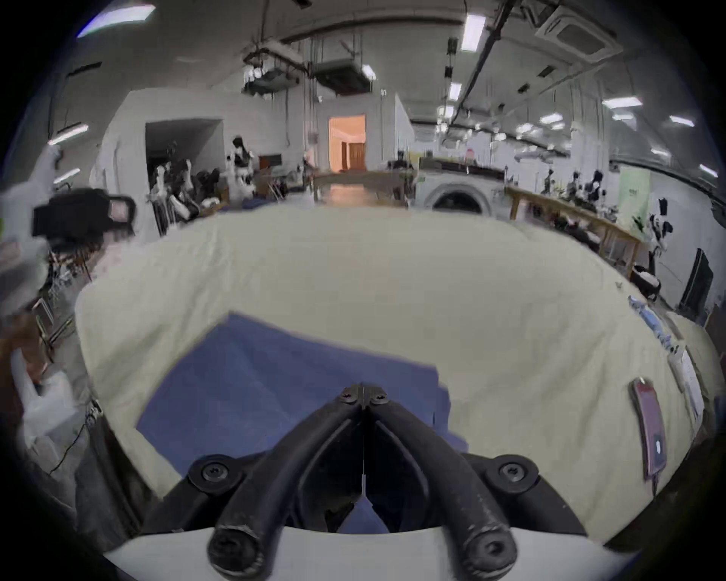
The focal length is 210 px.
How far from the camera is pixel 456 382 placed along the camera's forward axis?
17.8cm

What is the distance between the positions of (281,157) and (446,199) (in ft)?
17.31

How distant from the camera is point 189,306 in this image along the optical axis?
0.27 m

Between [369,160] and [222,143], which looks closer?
[222,143]

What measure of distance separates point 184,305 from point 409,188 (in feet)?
5.42

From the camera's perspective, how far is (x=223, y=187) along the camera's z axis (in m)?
3.77

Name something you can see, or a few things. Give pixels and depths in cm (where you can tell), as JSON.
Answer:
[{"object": "shirt", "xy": [275, 384], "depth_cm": 17.7}, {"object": "phone", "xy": [647, 428]}]

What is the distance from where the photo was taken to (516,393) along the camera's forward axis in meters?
0.16

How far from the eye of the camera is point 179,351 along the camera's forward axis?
0.20 meters

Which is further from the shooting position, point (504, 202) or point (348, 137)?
point (348, 137)

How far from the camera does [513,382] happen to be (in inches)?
6.69

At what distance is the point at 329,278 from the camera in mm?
344

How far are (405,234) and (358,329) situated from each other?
38.5cm

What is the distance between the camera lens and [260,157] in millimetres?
4137

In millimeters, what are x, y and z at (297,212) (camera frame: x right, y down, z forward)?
(-268, -320, 818)

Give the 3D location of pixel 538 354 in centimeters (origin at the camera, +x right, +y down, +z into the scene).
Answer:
(21.1, 7.7, 19.5)

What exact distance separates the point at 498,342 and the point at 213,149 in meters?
5.82

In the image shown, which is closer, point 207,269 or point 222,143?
point 207,269
